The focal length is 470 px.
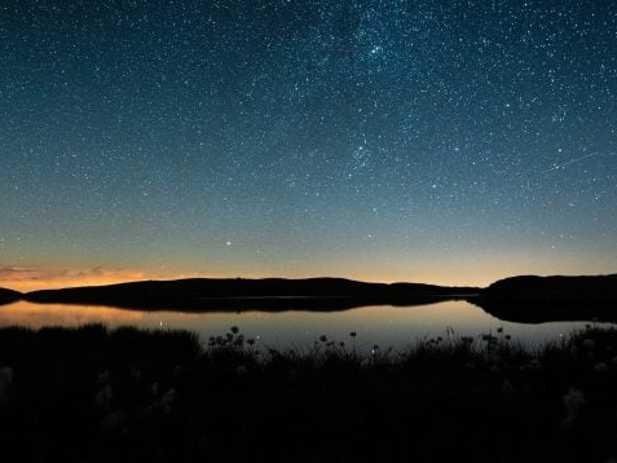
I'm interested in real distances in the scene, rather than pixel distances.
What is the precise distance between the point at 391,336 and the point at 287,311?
935 inches

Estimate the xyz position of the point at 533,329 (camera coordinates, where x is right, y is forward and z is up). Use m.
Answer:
(10.55, 21.88, -4.57)

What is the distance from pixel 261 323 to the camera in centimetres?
2654

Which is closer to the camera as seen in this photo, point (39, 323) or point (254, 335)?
point (254, 335)

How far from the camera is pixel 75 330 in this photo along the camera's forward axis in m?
14.4

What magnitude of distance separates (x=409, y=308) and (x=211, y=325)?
27.4m

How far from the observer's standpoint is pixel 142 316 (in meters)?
34.7

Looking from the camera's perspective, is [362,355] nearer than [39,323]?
Yes

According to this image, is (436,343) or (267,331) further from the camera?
(267,331)

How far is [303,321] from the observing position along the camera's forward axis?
28.3 meters

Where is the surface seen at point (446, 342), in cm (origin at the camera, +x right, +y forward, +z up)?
(324, 1095, -258)

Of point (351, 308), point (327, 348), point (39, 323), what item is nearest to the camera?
point (327, 348)

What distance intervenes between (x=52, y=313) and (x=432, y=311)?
3219cm

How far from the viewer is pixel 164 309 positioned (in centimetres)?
4697

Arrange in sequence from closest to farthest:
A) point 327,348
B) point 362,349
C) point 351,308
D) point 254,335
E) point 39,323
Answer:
1. point 327,348
2. point 362,349
3. point 254,335
4. point 39,323
5. point 351,308

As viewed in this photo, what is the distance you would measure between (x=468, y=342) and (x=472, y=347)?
1.55 meters

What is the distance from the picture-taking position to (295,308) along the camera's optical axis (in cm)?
4789

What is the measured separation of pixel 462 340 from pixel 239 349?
4.93 metres

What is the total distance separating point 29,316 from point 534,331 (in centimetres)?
3221

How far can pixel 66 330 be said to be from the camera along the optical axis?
561 inches

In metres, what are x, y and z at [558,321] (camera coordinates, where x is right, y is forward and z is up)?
(14.26, 26.65, -5.12)

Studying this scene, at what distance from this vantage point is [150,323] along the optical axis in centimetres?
2586

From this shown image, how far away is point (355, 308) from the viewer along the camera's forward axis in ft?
162
